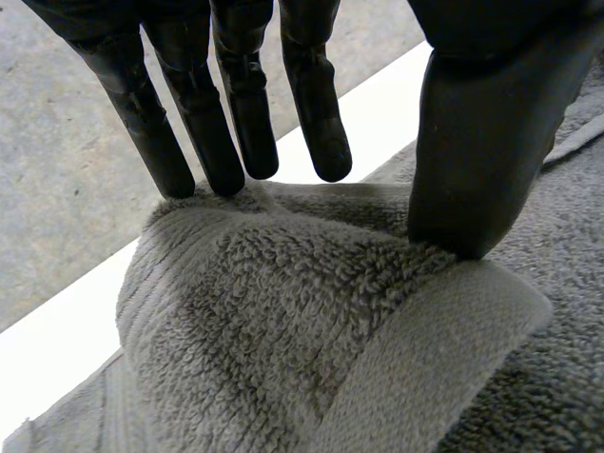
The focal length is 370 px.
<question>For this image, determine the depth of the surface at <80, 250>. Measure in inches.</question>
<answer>20.9 inches or so.</answer>
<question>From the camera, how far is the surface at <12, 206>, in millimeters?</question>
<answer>Depth: 487 millimeters.</answer>
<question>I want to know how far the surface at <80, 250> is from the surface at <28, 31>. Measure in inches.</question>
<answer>roughly 11.2 inches</answer>
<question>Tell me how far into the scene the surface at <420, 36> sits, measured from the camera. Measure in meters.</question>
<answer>Estimated at 0.710 meters.</answer>
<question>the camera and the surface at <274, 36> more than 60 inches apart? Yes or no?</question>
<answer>no</answer>
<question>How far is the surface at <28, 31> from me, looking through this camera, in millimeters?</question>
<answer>The surface at <28, 31> sits about 461 millimeters away.</answer>
